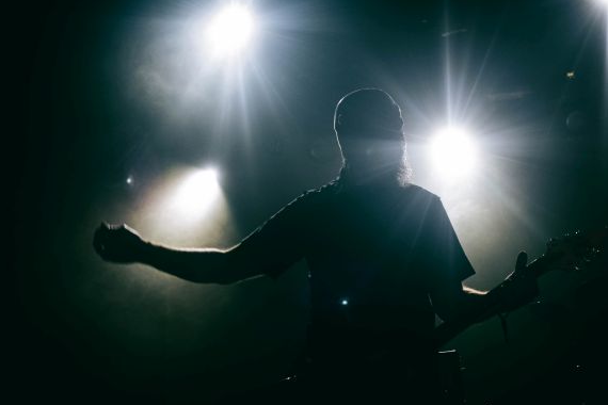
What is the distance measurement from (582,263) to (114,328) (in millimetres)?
4919

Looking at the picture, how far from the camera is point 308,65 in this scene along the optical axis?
4.93 meters

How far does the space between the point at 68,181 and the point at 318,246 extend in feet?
12.2

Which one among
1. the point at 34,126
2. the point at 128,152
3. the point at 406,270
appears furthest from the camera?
the point at 128,152

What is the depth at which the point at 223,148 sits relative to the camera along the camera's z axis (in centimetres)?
554

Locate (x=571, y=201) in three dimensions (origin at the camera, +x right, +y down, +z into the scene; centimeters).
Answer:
(346, 0, 492)

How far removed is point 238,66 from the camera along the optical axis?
16.0 ft

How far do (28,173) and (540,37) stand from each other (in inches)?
222

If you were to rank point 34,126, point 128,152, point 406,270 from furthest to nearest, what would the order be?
point 128,152 > point 34,126 > point 406,270

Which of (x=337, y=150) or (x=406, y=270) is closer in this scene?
(x=406, y=270)

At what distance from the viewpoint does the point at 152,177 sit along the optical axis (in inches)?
208

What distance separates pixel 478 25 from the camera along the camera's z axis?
14.1ft

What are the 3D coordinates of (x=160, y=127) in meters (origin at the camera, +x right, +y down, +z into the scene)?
(-1.73, -0.93, 5.15)

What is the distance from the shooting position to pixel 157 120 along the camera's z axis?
510cm

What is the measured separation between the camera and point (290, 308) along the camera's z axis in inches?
218

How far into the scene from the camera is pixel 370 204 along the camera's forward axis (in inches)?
77.3

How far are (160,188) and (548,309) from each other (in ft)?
15.3

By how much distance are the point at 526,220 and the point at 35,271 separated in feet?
19.1

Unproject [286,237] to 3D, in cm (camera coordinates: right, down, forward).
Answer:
(-8, 16, 199)

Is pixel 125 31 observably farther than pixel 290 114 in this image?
No

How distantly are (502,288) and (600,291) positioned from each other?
8.94 ft

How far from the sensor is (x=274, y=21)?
448 centimetres

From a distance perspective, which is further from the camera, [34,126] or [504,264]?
[504,264]
